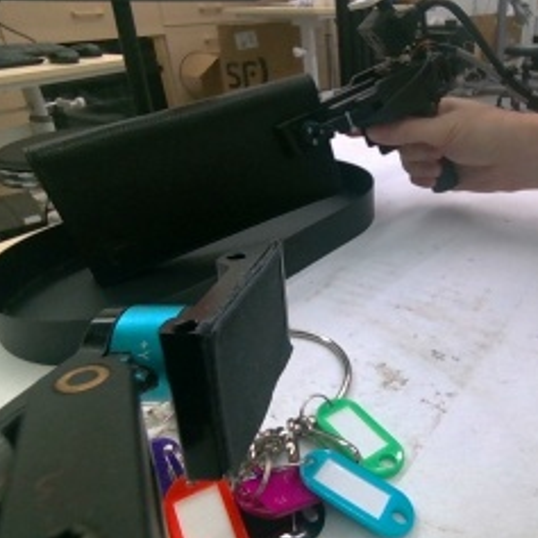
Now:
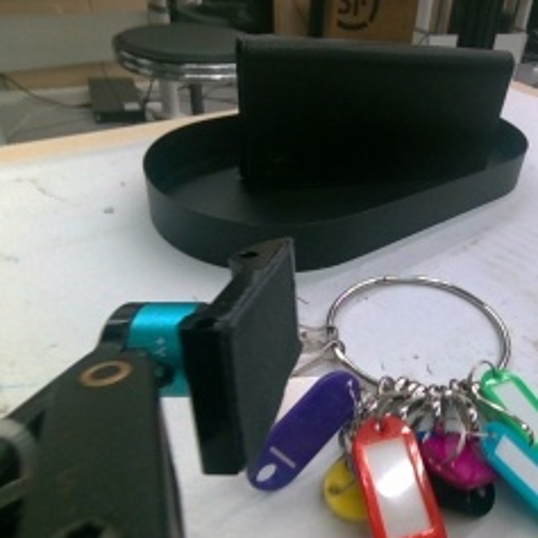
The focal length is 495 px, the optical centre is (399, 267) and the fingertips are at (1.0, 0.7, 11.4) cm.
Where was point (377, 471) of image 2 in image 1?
[189, 523]
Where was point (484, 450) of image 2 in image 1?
[303, 477]
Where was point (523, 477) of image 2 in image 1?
[342, 494]
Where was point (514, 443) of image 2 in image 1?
[338, 464]
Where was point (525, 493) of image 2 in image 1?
[344, 508]
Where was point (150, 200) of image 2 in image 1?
out of view
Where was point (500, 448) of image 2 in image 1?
[323, 471]
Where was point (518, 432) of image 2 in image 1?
[345, 452]
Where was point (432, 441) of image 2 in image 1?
[248, 482]
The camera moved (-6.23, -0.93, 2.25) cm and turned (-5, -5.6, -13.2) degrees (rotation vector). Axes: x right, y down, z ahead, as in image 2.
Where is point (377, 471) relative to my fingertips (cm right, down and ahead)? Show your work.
Same point in image 1: (189, 523)
Lens distortion: small
Without the rotation = (189, 523) rotated by (5, 5.6, 13.2) degrees = (206, 418)
Shift in x = 206 - 377 = -171 px
Pixels from centre = 206 - 399 = -193 px
Depth = (focal length * move right - pixels from centre * move ahead) / shift = (495 * (-6.23) - (-193) * 2.25) / (-171) = (-3083.85 - (-434.25)) / (-171) = -2649.6 / (-171) = 15.5 cm
Right of the camera = (x - centre x) * depth / focal length = (377 - 399) * 15.5 / 495 = -0.7 cm
Down from the camera = (y - centre y) * depth / focal length = (471 - 267) * 15.5 / 495 = 6.4 cm
Offset = (right, down, depth) - fingertips = (-0.7, 6.4, 15.5) - (1.0, 0.7, 11.4) = (-1.7, 5.7, 4.1) cm
Would closing now pinch that exact spot? no
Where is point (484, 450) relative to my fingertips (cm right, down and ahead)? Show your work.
Same point in image 1: (303, 477)
Lens distortion: small
Without the rotation = (303, 477) rotated by (5, 5.6, 13.2) degrees = (316, 404)
Shift in x = 316 - 484 = -168 px
Pixels from centre = 316 - 399 = -83 px
Depth = (focal length * move right - pixels from centre * move ahead) / shift = (495 * (-6.23) - (-83) * 2.25) / (-168) = (-3083.85 - (-186.75)) / (-168) = -2897.1 / (-168) = 17.2 cm
Right of the camera = (x - centre x) * depth / focal length = (484 - 399) * 17.2 / 495 = 3.0 cm
Down from the camera = (y - centre y) * depth / focal length = (450 - 267) * 17.2 / 495 = 6.4 cm
Offset = (right, down, depth) - fingertips = (3.0, 6.4, 17.2) - (1.0, 0.7, 11.4) = (2.0, 5.7, 5.8) cm
Would closing now pinch that exact spot? no
